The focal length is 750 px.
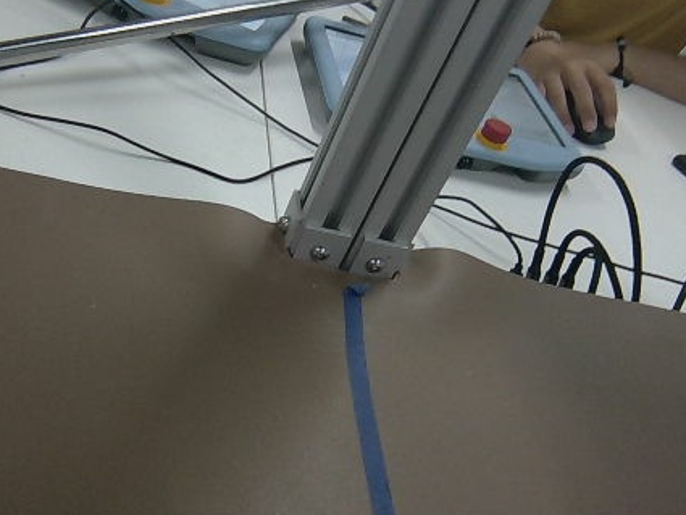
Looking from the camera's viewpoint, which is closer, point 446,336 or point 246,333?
point 246,333

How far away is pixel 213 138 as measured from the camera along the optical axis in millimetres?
665

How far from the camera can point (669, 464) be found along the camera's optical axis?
39.7cm

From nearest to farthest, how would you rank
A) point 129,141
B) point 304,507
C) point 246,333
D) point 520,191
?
point 304,507 → point 246,333 → point 129,141 → point 520,191

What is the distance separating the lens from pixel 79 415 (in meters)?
0.29

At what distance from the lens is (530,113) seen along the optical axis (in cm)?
88.1

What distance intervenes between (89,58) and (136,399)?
48.3 centimetres

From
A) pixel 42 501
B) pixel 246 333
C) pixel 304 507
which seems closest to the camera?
pixel 42 501

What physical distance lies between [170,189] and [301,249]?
0.753 ft

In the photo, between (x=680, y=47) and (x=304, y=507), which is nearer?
(x=304, y=507)

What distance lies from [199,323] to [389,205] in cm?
11.5

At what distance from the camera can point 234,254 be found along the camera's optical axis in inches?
15.28

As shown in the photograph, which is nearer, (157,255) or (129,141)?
(157,255)

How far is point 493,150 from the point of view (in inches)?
30.30

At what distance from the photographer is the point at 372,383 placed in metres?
0.36

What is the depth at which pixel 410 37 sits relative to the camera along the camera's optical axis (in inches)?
12.94

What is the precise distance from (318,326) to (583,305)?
0.19 metres

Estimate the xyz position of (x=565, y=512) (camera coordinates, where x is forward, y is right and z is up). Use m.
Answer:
(0.345, 0.100, -0.115)

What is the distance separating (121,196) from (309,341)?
0.417 ft

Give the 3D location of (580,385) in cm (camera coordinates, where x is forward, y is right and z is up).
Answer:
(41.9, 12.9, -7.0)

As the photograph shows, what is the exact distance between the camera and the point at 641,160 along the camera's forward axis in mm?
988

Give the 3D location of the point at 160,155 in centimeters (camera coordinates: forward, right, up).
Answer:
(61.6, -15.2, 8.5)

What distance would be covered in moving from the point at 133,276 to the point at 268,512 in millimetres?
132
